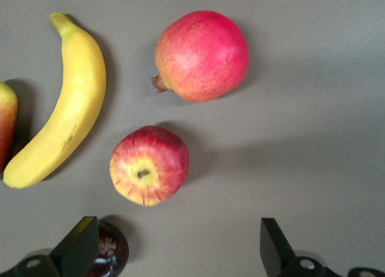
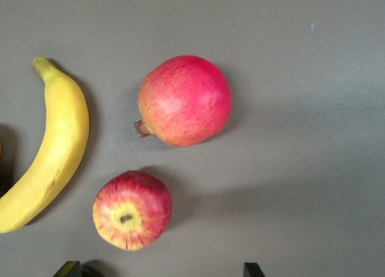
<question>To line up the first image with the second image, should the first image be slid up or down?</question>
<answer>Down</answer>
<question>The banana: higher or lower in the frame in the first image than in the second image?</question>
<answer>Higher</answer>
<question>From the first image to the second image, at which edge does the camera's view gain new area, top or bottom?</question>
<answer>Top</answer>
